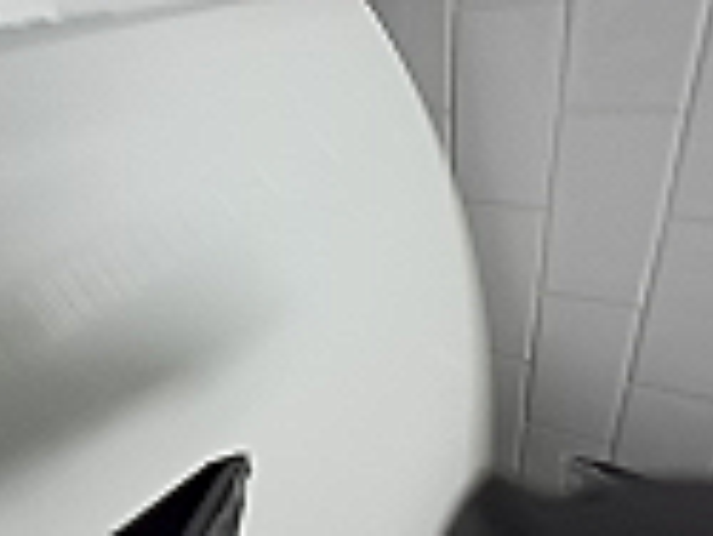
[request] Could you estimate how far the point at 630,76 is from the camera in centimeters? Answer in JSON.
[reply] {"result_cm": 33.0}
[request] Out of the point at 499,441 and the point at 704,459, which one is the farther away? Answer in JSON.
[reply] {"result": "point at 499,441"}
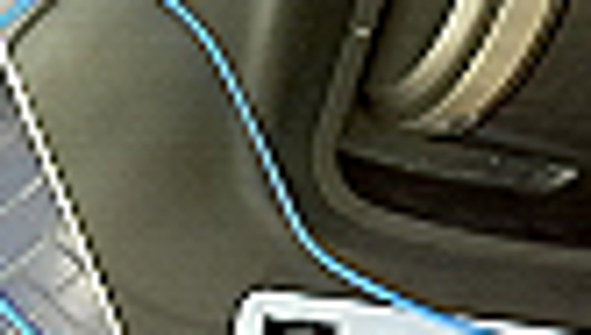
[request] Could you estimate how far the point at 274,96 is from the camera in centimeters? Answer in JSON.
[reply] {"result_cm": 29.8}
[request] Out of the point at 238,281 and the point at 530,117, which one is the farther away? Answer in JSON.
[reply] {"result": "point at 238,281"}
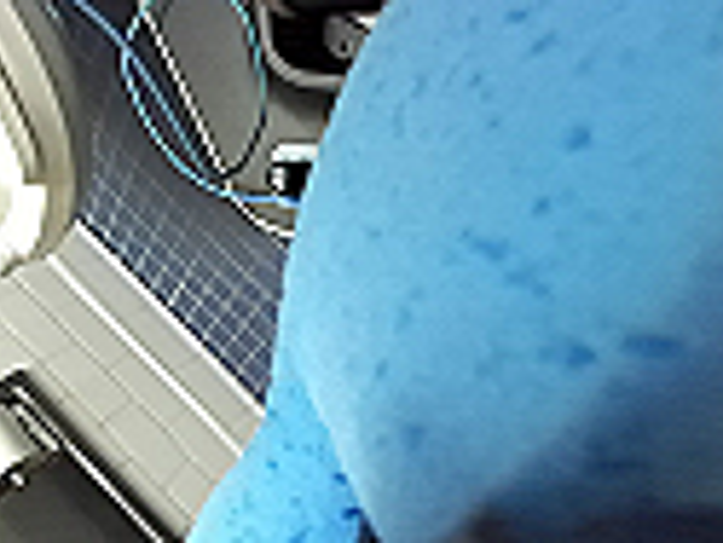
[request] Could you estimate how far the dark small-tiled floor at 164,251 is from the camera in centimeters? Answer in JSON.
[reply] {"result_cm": 104.6}
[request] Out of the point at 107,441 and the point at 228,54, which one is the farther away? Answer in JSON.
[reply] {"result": "point at 107,441"}
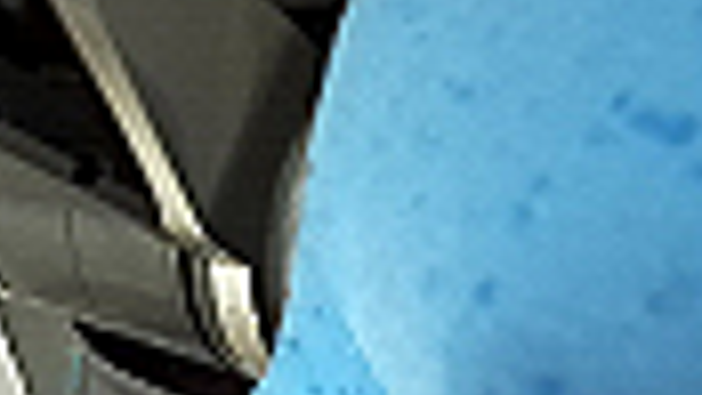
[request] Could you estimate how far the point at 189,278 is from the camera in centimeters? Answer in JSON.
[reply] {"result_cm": 23.9}
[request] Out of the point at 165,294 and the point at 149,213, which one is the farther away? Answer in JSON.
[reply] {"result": "point at 165,294"}
